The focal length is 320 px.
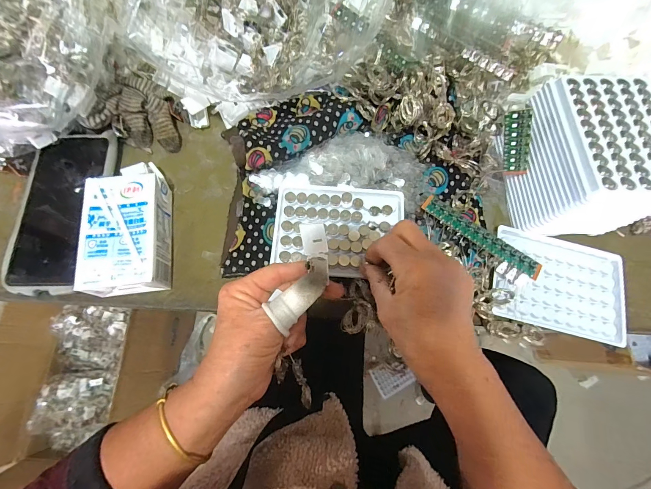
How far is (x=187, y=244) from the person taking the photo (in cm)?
32.9

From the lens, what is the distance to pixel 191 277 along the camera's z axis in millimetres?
318

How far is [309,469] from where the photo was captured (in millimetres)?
315

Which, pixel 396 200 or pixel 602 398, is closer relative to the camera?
pixel 396 200

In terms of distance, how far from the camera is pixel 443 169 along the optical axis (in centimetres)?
35.6

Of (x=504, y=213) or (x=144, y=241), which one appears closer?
(x=144, y=241)

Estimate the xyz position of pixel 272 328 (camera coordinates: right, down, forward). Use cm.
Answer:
(-4.0, 6.3, 23.9)

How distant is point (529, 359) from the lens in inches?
38.80

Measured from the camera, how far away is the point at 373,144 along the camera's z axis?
0.354 meters

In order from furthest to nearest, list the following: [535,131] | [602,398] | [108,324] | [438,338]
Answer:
[602,398], [108,324], [535,131], [438,338]

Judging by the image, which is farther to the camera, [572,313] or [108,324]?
[108,324]

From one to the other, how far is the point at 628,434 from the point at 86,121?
1453 millimetres

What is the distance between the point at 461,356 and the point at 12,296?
1.324 ft

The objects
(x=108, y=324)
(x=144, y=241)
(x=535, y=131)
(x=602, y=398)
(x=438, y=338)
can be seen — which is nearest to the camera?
(x=438, y=338)

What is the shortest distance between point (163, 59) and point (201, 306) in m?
0.294

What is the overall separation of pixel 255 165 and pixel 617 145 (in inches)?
12.90

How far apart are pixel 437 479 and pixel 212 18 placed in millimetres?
599

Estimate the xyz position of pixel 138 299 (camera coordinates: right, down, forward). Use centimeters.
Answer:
(-18.0, 5.3, 30.6)

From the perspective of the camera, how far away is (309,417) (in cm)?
37.3

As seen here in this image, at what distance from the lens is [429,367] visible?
8.67 inches

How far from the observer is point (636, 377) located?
954 mm

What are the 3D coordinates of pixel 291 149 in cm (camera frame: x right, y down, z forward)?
(-3.5, -9.8, 32.8)

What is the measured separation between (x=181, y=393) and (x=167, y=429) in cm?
2.4
